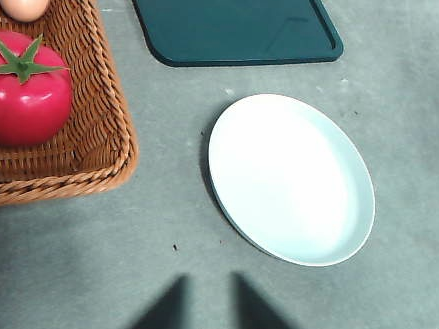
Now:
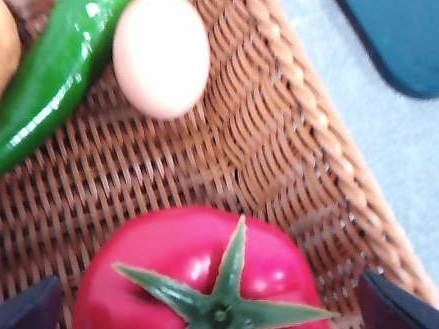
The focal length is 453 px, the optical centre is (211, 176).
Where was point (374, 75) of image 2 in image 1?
[145, 46]
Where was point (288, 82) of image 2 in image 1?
[84, 11]
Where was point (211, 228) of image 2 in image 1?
[28, 40]
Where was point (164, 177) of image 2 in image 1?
hidden
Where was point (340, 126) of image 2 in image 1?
[103, 33]
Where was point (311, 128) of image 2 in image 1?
[90, 31]
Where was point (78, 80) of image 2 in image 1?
out of view
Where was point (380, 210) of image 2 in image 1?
[110, 66]
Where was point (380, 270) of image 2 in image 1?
[104, 89]
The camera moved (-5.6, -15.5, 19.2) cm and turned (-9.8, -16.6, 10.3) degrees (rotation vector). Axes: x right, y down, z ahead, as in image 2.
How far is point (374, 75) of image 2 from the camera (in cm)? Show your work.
Match in image 1: (145, 46)
Lens distortion: small
Corrected for the turn = (145, 46) rotated by (9.8, 16.6, -10.3) degrees = (246, -39)
Disparity in x = 246 - 374 = -128 px
Pixels from centre = 246 - 211 = 35 px
Depth = (focal length * move right - pixels from centre * move ahead) / disparity = (453 * (-5.6) - 35 * 19.2) / (-128) = (-2536.8 - 672) / (-128) = -3208.8 / (-128) = 25.1 cm
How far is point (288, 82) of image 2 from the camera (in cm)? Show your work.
Match in image 1: (84, 11)
Lens distortion: small
Corrected for the turn = (84, 11) rotated by (9.8, 16.6, -10.3) degrees = (179, -58)
Disparity in y = -58 - 82 = -140 px
Pixels from centre = -58 - 176 = -234 px
Depth = (focal length * move down - pixels from centre * move ahead) / disparity = (453 * (-15.5) - (-234) * 19.2) / (-140) = (-7021.5 - (-4492.8)) / (-140) = -2528.7 / (-140) = 18.1 cm
